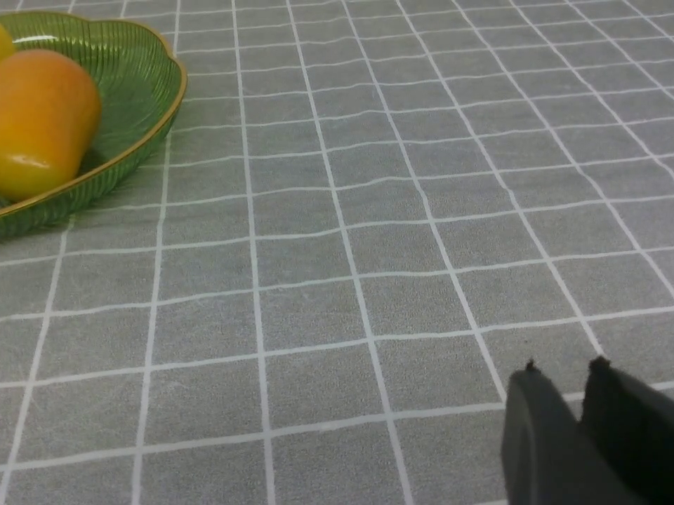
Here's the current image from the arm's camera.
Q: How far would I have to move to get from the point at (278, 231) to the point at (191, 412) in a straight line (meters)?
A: 0.122 m.
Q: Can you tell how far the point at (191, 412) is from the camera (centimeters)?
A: 26.5 cm.
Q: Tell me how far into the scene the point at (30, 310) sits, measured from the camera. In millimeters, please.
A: 309 mm.
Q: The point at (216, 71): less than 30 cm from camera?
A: No.
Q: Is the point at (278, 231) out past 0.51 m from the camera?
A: No.
